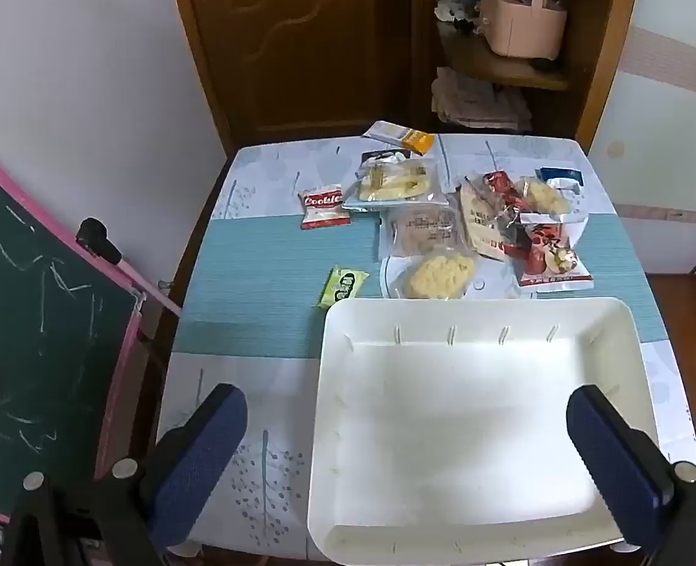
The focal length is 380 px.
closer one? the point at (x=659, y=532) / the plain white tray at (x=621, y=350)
the point at (x=659, y=532)
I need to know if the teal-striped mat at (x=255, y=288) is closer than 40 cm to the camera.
no
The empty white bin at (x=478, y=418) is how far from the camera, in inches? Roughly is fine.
15 in
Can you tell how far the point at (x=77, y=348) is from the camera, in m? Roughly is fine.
0.54 m
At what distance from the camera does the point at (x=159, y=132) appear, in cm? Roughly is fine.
116 cm
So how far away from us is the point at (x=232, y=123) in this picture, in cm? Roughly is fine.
154 cm
